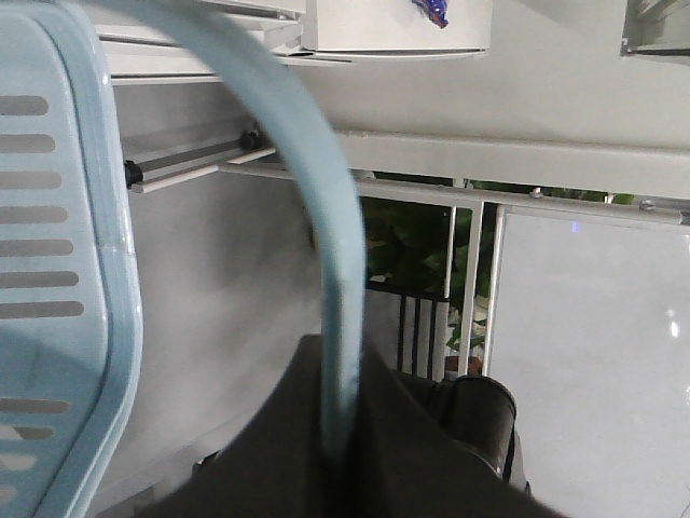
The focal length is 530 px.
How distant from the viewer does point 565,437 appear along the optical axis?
119.5 cm

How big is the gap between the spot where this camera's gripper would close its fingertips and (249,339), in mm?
1785

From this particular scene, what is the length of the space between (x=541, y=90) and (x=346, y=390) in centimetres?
142.6

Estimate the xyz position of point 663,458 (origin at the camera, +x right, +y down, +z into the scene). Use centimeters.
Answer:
(68.9, 46.1, 112.1)

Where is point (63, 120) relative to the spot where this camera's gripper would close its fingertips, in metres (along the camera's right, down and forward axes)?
(-0.114, -0.079, 0.103)

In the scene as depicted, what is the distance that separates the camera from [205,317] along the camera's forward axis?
1.594m

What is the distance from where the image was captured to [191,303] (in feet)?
4.997

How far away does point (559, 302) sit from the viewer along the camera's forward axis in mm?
1125

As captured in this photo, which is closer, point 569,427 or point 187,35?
point 187,35

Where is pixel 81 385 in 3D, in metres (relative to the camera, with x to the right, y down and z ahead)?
(-0.118, 0.069, 0.250)

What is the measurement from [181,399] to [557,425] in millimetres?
1001

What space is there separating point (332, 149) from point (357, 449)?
4.9 centimetres

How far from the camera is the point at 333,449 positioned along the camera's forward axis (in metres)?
0.087

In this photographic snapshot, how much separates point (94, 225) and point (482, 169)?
1.317 m

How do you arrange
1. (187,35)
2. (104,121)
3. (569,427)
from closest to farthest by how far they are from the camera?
1. (187,35)
2. (104,121)
3. (569,427)

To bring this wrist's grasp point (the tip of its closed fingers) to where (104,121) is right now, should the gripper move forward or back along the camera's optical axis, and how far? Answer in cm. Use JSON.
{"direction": "forward", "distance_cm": 10.7}

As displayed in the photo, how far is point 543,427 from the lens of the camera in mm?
1209

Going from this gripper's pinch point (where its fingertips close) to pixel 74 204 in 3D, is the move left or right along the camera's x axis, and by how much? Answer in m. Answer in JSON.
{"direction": "left", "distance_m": 0.117}

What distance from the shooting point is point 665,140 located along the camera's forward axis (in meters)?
1.272

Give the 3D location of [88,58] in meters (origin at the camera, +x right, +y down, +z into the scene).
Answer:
(-0.101, -0.074, 0.220)

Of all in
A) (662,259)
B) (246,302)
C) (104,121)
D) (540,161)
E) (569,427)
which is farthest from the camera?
(246,302)

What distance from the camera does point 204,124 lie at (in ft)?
4.721

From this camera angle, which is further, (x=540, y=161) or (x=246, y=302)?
(x=246, y=302)

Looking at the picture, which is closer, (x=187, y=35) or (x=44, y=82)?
(x=187, y=35)

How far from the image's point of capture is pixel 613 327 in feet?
3.591

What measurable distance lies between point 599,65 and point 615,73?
0.132 ft

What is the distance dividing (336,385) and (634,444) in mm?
1296
